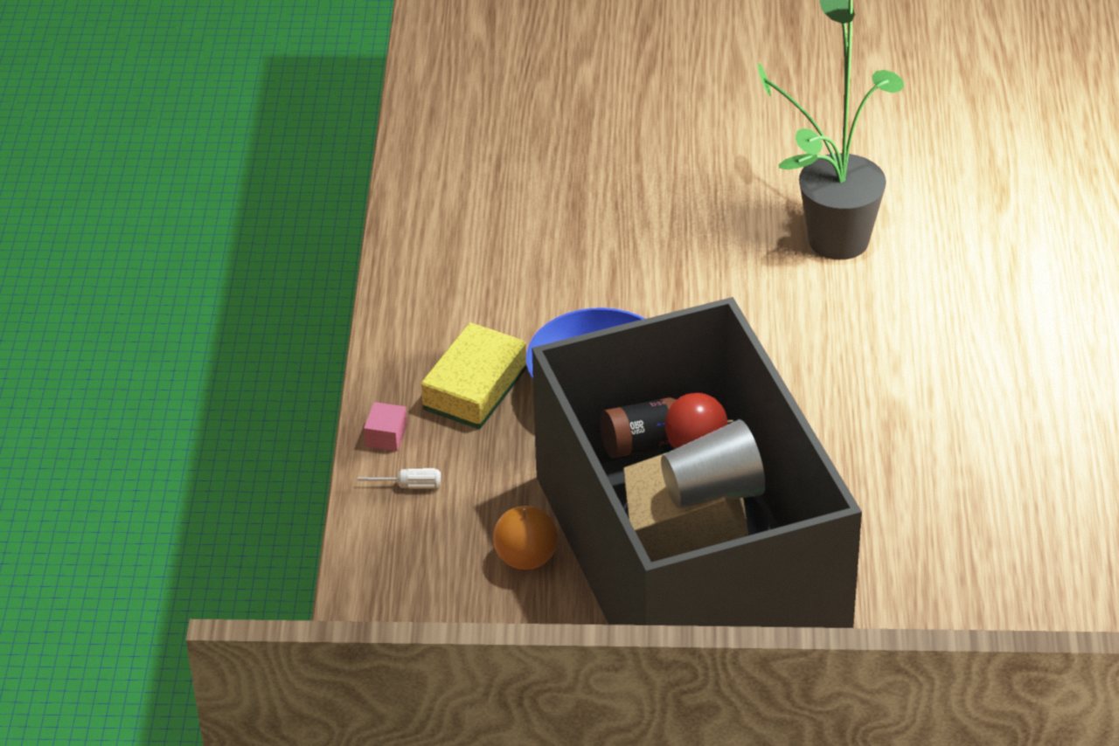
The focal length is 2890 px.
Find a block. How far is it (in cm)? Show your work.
Position in the image: (385, 426)
Opposite edges: (382, 448), (388, 405)
Apparent span = sqrt((388 - 382)^2 + (448 - 405)^2) = 43 px
Real span: about 4.3 cm
Depth = focal length * real span / apparent span = 2890 * 4.3 / 43 = 289.0 cm
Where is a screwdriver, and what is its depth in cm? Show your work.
Position in the image: (413, 479)
Opposite edges: (357, 479), (440, 479)
Apparent span = 440 - 357 = 83 px
Real span: about 8.0 cm
Depth = focal length * real span / apparent span = 2890 * 8.0 / 83 = 278.6 cm
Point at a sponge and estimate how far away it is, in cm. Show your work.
Position in the image: (474, 376)
Opposite edges: (442, 416), (505, 334)
Apparent span = sqrt((505 - 442)^2 + (416 - 334)^2) = 103 px
Real span: about 10.7 cm
Depth = focal length * real span / apparent span = 2890 * 10.7 / 103 = 300.2 cm
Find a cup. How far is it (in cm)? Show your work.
Position in the image: (714, 467)
Opposite edges: (665, 485), (759, 454)
Apparent span = sqrt((759 - 665)^2 + (485 - 454)^2) = 99 px
Real span: about 8.8 cm
Depth = focal length * real span / apparent span = 2890 * 8.8 / 99 = 256.9 cm
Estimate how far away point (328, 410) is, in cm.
374.9
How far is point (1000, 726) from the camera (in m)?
2.069
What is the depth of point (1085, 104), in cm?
319.3
